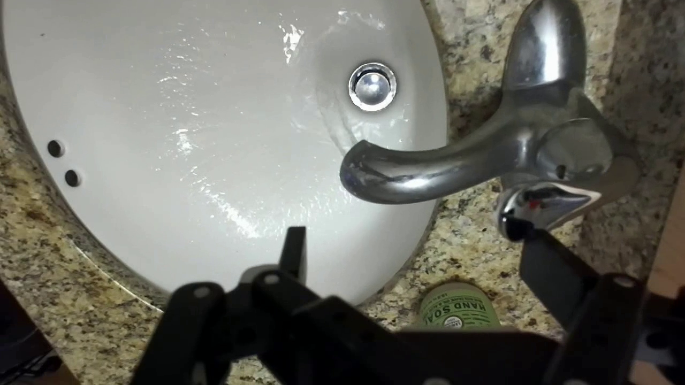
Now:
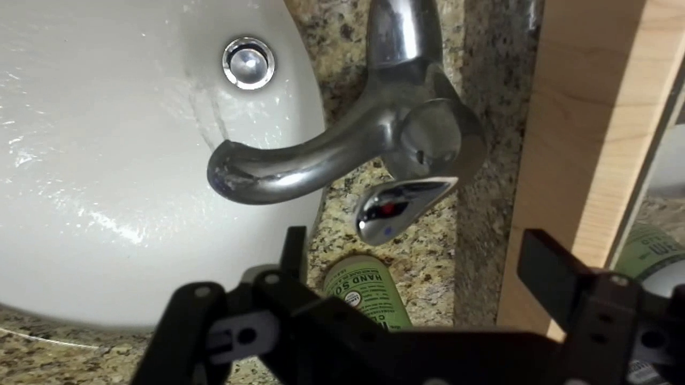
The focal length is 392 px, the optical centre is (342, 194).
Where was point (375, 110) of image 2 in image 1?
[511, 126]
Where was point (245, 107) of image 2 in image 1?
[362, 126]
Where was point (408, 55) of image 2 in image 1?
[548, 78]
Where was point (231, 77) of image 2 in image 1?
[355, 98]
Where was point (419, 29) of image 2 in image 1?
[564, 53]
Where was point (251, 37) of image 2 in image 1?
[379, 62]
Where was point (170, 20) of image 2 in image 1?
[311, 43]
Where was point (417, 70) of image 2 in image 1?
[558, 93]
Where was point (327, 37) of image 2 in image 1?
[466, 56]
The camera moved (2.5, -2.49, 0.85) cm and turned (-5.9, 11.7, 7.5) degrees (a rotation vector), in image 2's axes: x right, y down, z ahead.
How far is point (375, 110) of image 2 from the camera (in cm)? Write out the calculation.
In image 1: (511, 126)
Lens distortion: small
Without the rotation = (511, 126) rotated by (5.9, -11.7, -7.5) degrees = (413, 73)
Shift in x = 413 − 375 = 38 px
Pixels from centre = 413 − 342 = 71 px
Depth = (focal length × move right − pixels from centre × move ahead) / shift = (392 × 2.5 − 71 × 0.85) / 38 = (980 − 60.35) / 38 = 919.65 / 38 = 24.2 cm
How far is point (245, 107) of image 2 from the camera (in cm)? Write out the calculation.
In image 1: (362, 126)
Lens distortion: small
Without the rotation = (362, 126) rotated by (5.9, -11.7, -7.5) degrees = (269, 86)
Shift in x = 269 − 245 = 24 px
Pixels from centre = 269 − 342 = -73 px
Depth = (focal length × move right − pixels from centre × move ahead) / shift = (392 × 2.5 − (-73) × 0.85) / 24 = (980 − (-62.05)) / 24 = 1042.05 / 24 = 43.4 cm
